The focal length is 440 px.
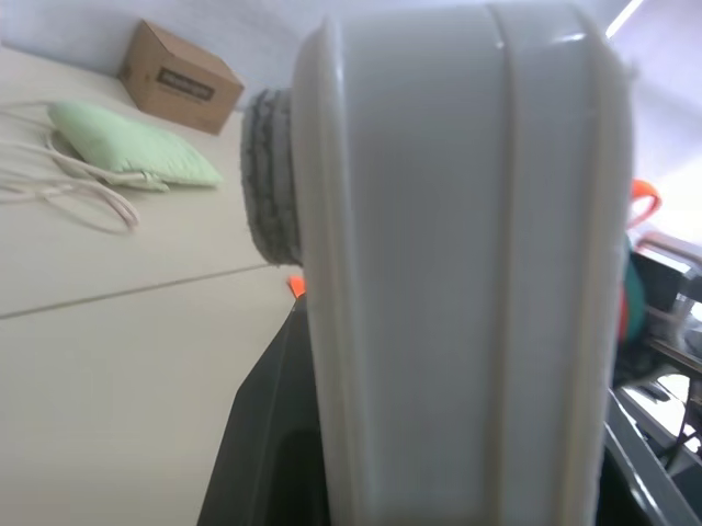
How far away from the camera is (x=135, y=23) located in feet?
2.126

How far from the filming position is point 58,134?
46.9 cm

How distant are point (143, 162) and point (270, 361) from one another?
469mm

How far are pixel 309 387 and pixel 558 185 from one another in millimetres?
42

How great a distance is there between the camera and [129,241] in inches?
16.32

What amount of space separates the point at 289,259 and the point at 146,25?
0.760 meters

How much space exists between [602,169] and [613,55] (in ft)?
0.042

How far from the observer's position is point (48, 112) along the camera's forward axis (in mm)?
471

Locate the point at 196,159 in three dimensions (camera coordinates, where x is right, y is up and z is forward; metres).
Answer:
(-0.204, 0.141, 0.578)

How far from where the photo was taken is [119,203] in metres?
0.439

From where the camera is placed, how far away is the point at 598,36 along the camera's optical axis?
4.9cm

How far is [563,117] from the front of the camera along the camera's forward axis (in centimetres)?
4.9

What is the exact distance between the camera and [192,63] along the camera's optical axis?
646 millimetres

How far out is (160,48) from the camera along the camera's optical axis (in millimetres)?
637

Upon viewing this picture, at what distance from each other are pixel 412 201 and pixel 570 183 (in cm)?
1.9

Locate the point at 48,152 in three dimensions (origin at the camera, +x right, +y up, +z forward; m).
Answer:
(-0.302, 0.113, 0.430)

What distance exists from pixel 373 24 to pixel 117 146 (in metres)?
0.482

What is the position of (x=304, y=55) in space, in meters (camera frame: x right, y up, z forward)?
(-0.006, 0.026, 0.053)
